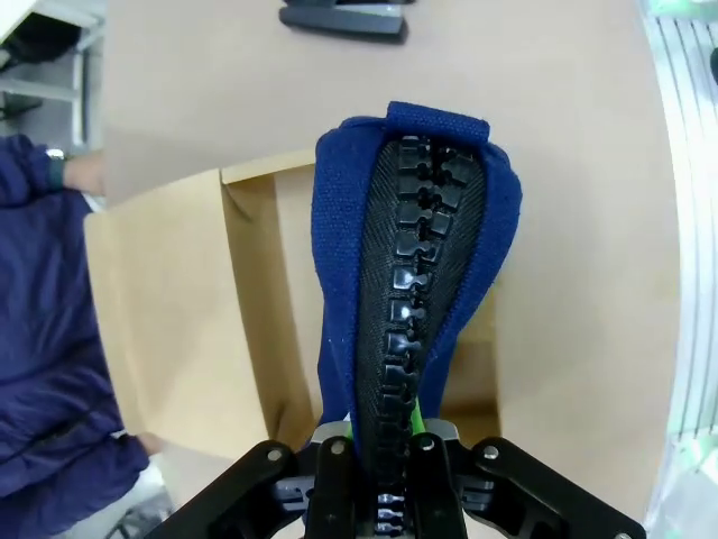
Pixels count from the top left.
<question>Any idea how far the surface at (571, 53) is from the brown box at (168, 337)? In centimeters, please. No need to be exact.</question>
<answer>Approx. 43 cm.</answer>
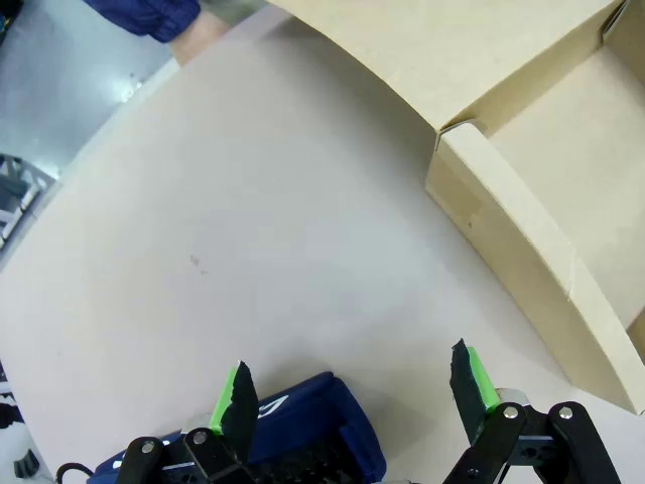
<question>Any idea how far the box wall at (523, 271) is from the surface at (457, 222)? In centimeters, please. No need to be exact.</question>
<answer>Approx. 7 cm.</answer>
